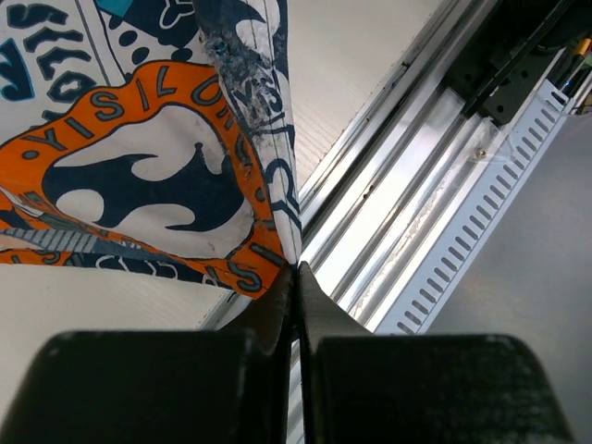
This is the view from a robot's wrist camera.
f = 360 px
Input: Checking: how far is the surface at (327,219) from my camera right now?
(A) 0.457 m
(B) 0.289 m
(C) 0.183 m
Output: B
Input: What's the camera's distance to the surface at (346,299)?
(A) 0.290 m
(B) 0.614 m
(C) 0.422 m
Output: A
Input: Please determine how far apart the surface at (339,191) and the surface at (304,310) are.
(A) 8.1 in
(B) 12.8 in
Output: A
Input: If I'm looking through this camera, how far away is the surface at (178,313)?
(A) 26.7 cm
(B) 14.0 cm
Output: A
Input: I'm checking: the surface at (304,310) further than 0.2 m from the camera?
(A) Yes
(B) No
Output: B
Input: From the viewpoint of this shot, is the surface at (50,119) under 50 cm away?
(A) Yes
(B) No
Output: A
